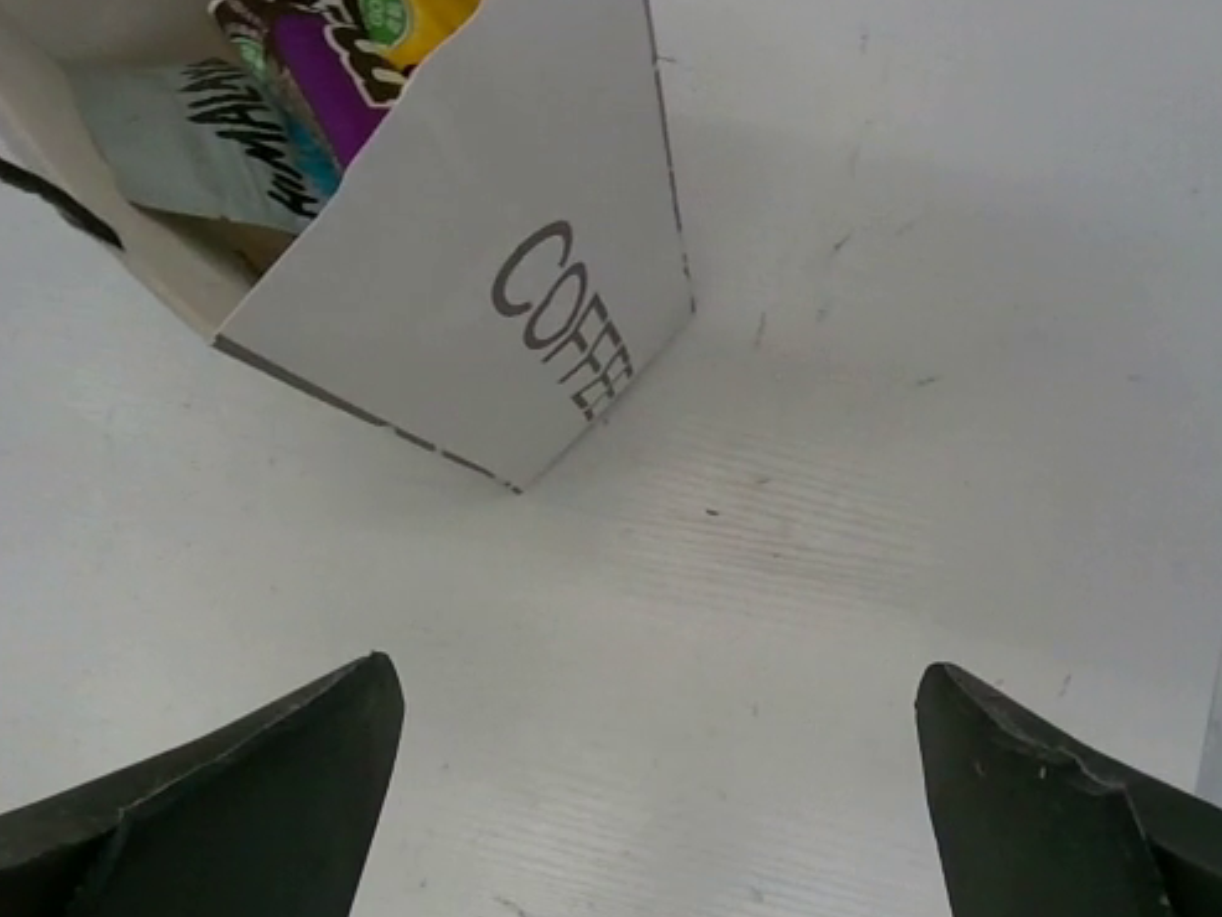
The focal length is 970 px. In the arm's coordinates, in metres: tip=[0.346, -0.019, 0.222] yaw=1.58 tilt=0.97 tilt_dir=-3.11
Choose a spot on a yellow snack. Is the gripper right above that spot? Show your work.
Yellow snack: pixel (412, 3)
Spot straight below the gripper: (695, 668)
Gap right in the picture ≈ -0.059 m
Gap up in the picture ≈ 0.147 m
Picture right, in the arm's axes = (cos(yaw), sin(yaw)) = (cos(1.58), sin(1.58)) = (-0.009, 1.000)
Picture up, in the arm's axes = (-sin(yaw), cos(yaw)) = (-1.000, -0.009)
Move = gap right · picture right + gap up · picture up = -0.059 · (-0.009, 1.000) + 0.147 · (-1.000, -0.009) = (-0.146, -0.060) m
Target = tip + move = (0.346, -0.019) + (-0.146, -0.060) = (0.200, -0.079) m
Distance to move = √((-0.146)² + (-0.060)²) = 0.158 m
Lined up (within 0.02 m)? 0.158 ≥ 0.02, so no
